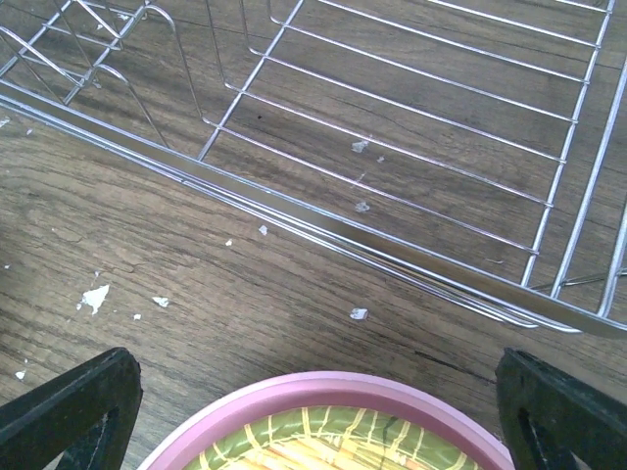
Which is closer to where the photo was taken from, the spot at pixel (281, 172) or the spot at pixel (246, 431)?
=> the spot at pixel (246, 431)
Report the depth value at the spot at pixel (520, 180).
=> 240 mm
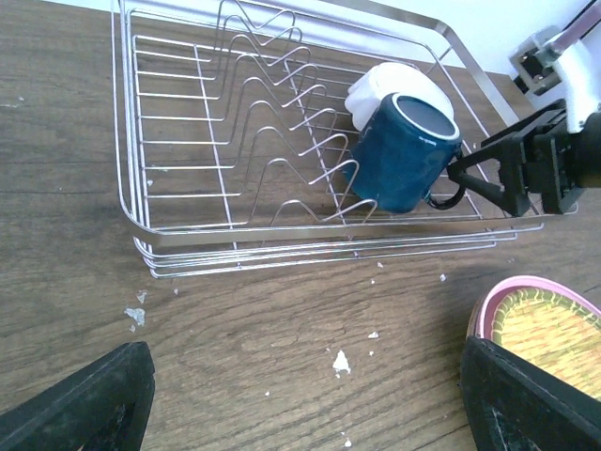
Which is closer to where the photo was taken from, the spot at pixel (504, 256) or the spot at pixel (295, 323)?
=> the spot at pixel (295, 323)
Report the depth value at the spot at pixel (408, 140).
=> 314 mm
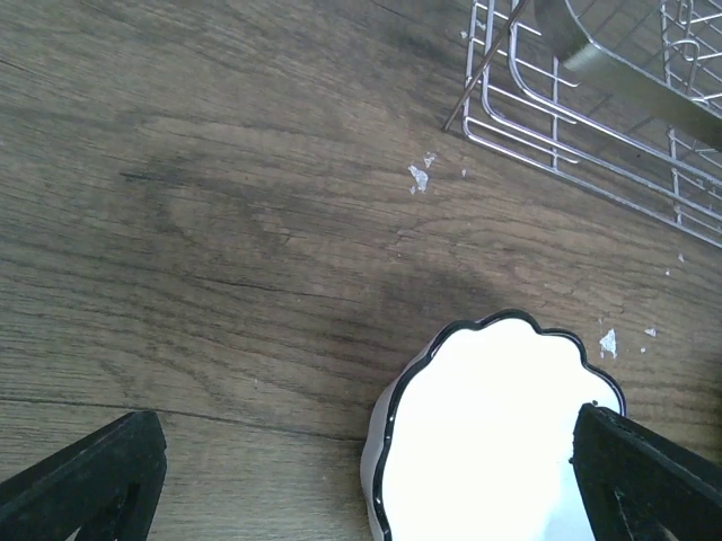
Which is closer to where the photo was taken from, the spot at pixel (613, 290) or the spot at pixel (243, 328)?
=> the spot at pixel (243, 328)
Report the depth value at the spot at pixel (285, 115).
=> 233 mm
